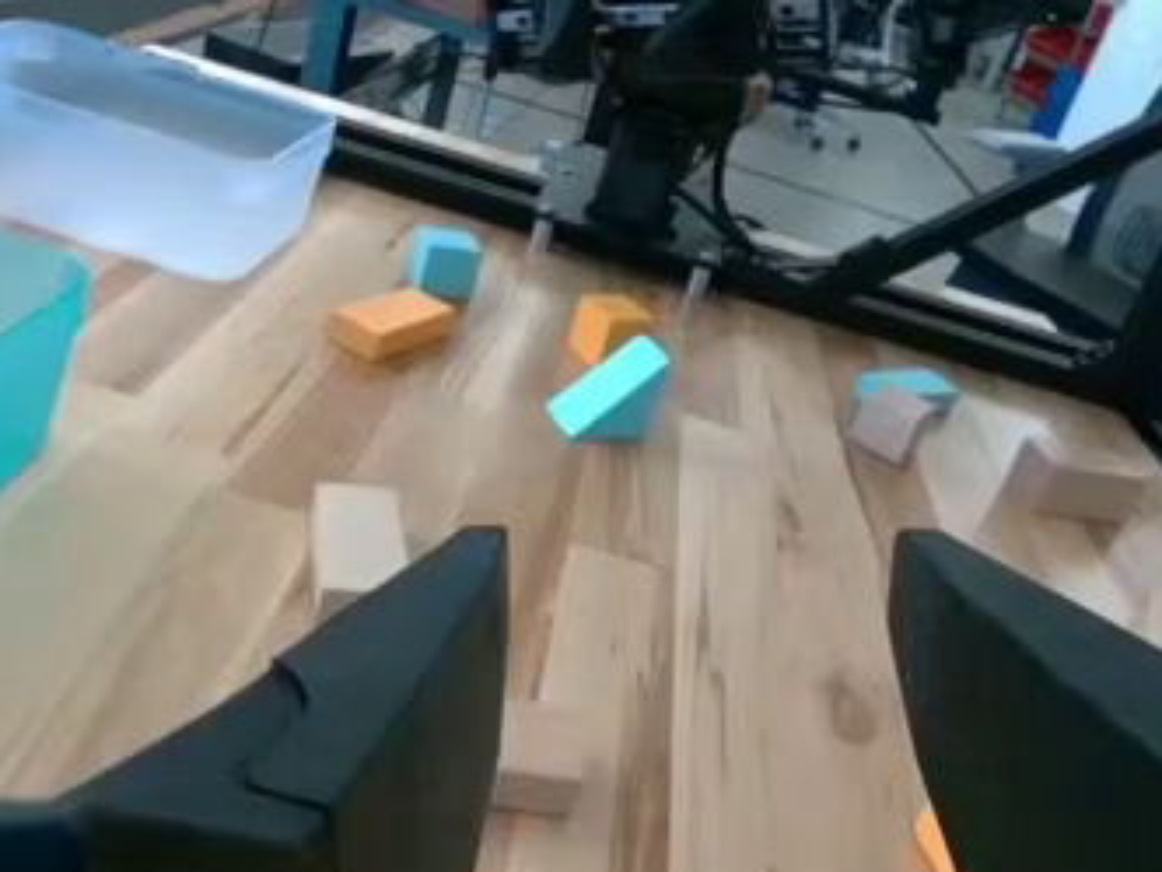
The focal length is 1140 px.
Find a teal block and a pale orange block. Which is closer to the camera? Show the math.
Teal block: pixel (603, 407), depth ≈ 51.5 cm
Pale orange block: pixel (544, 733), depth ≈ 32.6 cm
Compare the depths: 32.6 < 51.5
Closer to the camera: pale orange block
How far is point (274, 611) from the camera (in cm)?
35.7
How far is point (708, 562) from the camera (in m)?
0.455
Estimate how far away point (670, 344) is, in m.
0.646
